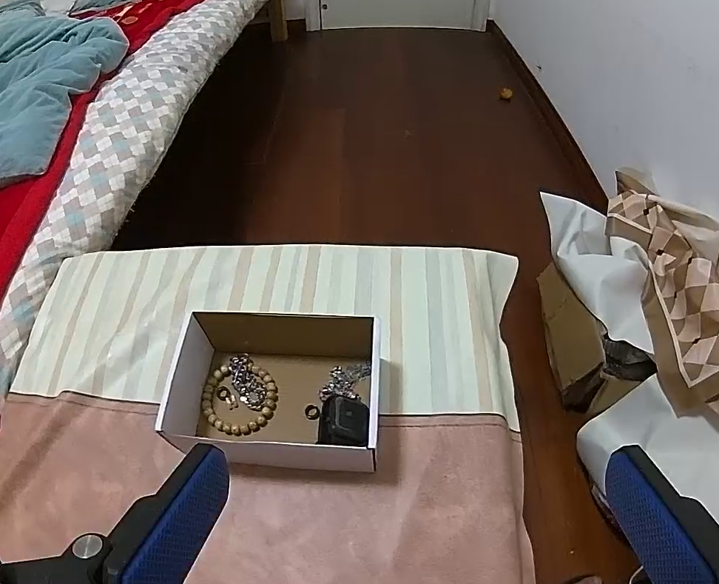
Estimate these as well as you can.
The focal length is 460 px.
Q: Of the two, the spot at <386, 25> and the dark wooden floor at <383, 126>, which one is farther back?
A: spot at <386, 25>
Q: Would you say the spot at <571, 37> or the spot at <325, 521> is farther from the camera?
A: spot at <571, 37>
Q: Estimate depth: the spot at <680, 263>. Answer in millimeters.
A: 690
